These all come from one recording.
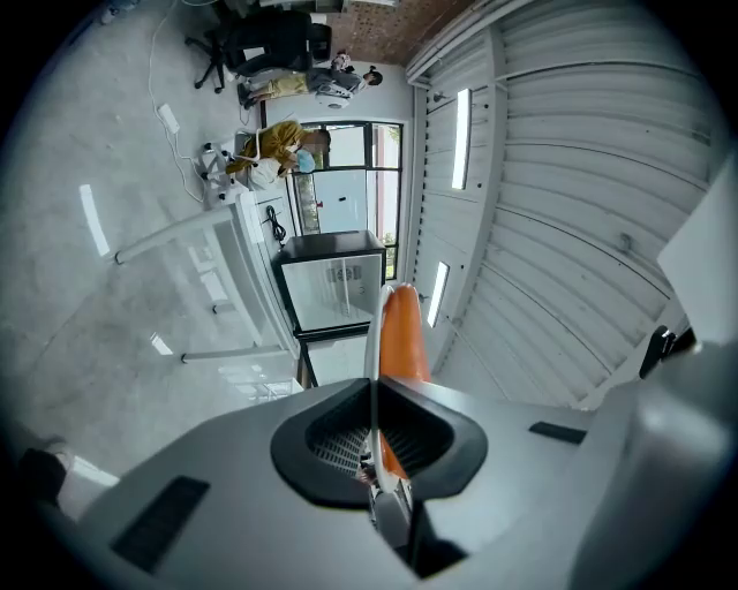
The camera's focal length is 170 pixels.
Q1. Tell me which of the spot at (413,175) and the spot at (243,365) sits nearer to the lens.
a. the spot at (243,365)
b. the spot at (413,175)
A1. a

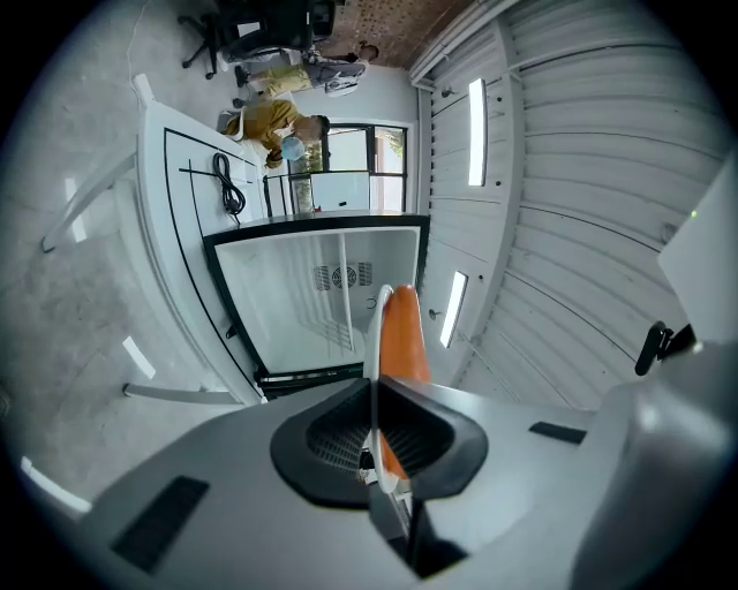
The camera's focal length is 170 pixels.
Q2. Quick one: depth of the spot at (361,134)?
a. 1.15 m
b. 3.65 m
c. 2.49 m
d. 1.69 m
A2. c

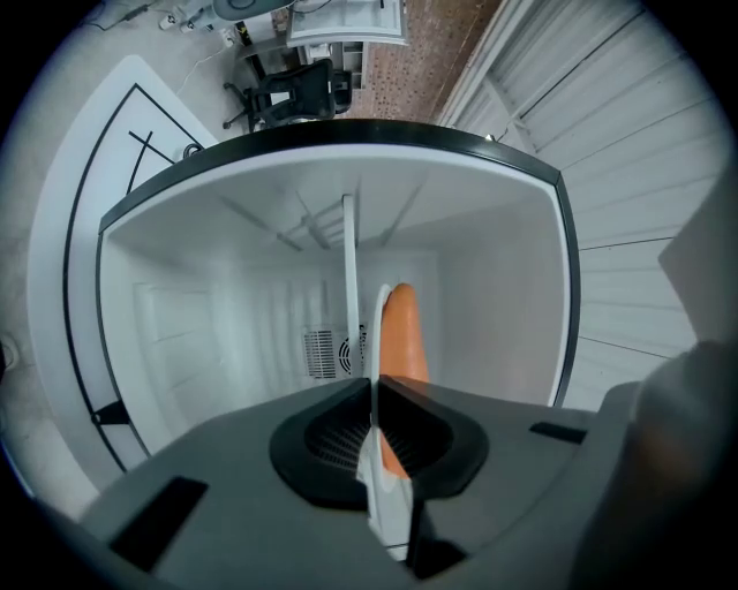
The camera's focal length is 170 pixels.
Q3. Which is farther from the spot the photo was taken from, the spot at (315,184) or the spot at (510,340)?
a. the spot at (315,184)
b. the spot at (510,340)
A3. b

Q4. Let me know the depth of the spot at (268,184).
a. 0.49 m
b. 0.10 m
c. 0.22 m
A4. b

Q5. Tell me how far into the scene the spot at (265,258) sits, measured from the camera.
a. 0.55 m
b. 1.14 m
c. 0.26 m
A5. c

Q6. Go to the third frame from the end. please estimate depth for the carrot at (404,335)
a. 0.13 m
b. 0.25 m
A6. a

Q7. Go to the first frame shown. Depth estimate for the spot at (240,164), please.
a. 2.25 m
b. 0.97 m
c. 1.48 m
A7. b

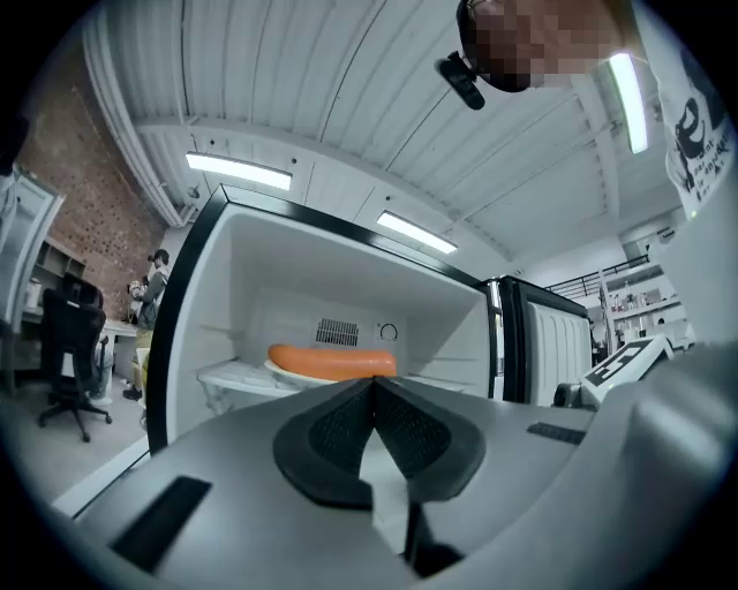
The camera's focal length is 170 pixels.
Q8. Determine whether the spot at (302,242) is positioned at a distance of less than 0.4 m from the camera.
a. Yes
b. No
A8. a

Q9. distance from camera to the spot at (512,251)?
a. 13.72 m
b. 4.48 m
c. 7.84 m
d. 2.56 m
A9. d

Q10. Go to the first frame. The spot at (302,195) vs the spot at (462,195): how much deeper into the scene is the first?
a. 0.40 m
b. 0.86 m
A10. b

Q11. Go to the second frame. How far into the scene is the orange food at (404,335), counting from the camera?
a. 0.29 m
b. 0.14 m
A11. b

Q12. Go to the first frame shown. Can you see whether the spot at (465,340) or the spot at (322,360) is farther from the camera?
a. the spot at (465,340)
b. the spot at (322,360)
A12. a

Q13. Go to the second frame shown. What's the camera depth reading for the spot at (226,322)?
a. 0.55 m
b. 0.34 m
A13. b

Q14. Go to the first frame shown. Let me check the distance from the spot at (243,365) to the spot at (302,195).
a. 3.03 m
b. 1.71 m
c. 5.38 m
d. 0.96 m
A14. a

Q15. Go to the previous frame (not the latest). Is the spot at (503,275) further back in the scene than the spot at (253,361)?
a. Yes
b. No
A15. b

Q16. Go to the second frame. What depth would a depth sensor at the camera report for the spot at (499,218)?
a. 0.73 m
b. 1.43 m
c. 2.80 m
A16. b

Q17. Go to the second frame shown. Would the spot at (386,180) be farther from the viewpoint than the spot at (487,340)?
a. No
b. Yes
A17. b

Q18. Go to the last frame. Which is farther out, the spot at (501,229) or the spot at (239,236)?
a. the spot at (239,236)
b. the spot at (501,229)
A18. b

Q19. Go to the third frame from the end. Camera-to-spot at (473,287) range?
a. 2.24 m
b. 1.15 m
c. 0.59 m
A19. a

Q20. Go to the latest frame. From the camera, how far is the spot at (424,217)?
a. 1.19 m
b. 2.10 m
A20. b

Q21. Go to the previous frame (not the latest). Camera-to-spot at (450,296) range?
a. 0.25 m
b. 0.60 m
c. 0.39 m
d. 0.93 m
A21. a

